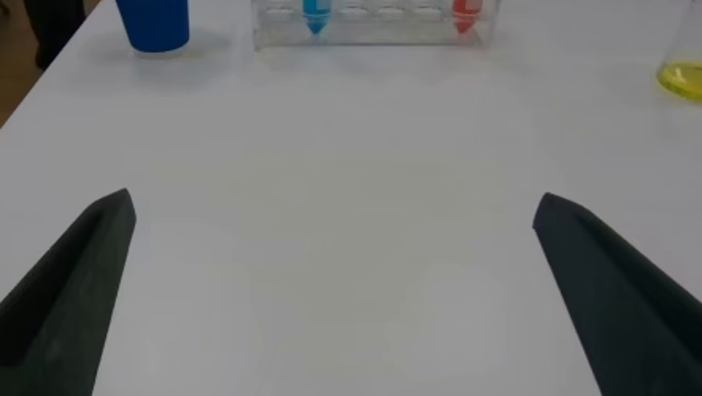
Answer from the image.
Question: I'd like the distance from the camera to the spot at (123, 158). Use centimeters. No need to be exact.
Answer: 37

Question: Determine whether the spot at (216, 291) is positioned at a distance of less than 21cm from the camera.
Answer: Nope.

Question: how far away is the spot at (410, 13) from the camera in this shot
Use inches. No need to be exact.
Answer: 21

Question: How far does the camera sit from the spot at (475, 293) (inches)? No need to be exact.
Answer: 12

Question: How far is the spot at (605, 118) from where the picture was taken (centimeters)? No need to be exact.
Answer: 45

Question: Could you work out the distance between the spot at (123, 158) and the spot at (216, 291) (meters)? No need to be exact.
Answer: 0.15

